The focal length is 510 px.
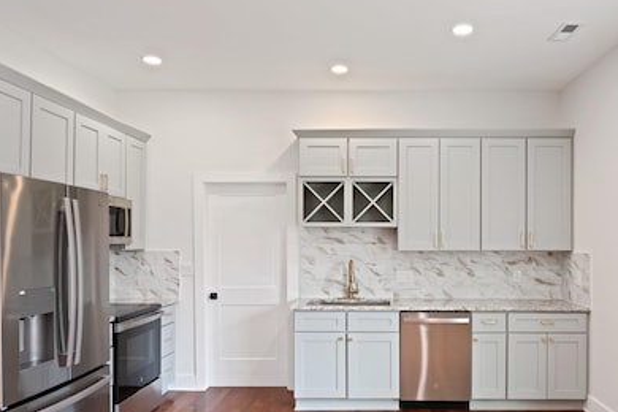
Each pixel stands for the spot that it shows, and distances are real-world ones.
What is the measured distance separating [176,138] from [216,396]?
7.91 ft

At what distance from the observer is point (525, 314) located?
398 cm

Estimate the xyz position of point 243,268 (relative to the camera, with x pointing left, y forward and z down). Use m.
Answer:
(0.61, 4.98, 0.61)

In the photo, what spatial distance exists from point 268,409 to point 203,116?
273cm

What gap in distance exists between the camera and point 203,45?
12.8 ft

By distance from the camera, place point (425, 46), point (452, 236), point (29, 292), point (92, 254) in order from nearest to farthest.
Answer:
point (29, 292), point (92, 254), point (425, 46), point (452, 236)

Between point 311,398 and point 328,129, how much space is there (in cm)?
232

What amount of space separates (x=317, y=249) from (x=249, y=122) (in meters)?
1.35

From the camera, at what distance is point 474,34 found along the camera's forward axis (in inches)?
135

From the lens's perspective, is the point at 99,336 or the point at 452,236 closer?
the point at 99,336

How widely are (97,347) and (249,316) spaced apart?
2005 mm

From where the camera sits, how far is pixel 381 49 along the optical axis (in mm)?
3790

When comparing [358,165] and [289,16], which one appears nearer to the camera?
[289,16]

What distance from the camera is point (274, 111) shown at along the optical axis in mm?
4973

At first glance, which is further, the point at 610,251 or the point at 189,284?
the point at 189,284

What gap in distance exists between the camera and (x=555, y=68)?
4.05 m

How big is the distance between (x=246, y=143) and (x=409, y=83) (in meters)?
1.62

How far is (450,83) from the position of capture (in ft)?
14.7

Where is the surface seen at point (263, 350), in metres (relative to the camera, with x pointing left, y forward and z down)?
(0.42, 4.88, 1.39)

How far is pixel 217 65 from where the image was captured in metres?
4.31

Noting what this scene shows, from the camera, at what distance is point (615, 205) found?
3.46m

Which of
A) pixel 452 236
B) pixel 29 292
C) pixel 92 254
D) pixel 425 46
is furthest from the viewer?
pixel 452 236

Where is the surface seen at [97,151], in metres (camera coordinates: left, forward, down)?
(1.61, 4.25, -0.41)
